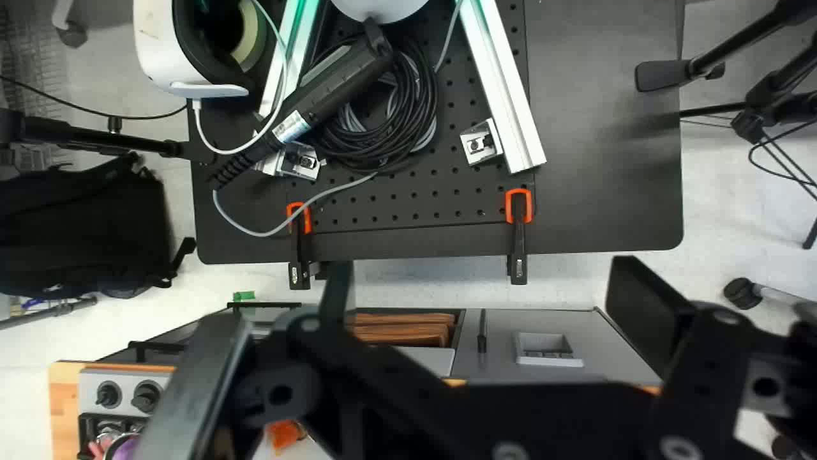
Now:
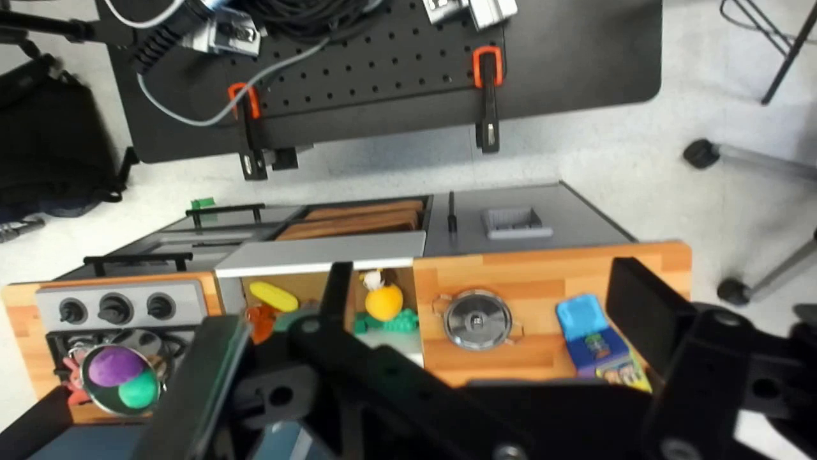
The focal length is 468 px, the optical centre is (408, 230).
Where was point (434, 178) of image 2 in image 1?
[467, 292]
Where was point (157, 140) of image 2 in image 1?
[217, 242]
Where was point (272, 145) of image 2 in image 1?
[319, 257]
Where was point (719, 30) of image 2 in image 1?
[751, 174]
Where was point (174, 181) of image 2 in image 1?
[221, 273]
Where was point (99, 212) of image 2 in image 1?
[148, 296]
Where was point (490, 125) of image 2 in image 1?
[518, 259]
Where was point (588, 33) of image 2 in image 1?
[613, 183]
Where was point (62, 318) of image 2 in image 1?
[98, 400]
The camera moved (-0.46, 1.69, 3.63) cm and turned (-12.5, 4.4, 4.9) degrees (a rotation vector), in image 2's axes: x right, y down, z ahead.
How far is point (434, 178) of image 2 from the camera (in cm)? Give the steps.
In image 1: (467, 292)
Lens distortion: small
Without the rotation = (467, 292) rotated by (12.5, -4.4, -4.9) degrees = (431, 186)
Parallax in y = 186 - 178 = 8 px, too small to triangulate
Depth by eye: about 124.8 cm
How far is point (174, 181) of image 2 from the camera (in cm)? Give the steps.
In image 1: (221, 273)
Lens distortion: small
Without the rotation = (221, 273) rotated by (12.5, -4.4, -4.9) degrees = (178, 188)
Parallax in y = 188 - 181 = 7 px, too small to triangulate
Depth by eye: about 133.5 cm
